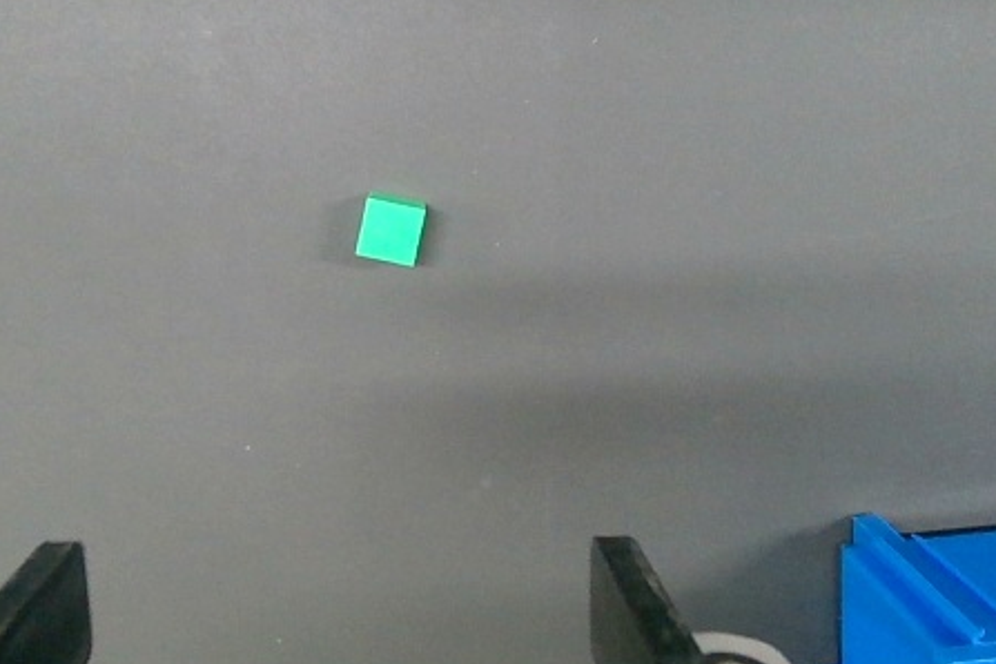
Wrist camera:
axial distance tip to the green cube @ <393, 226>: 37.0 cm.
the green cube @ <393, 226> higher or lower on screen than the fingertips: Higher.
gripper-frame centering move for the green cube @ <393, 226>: Right: 0.7 cm, then up: 5.7 cm.
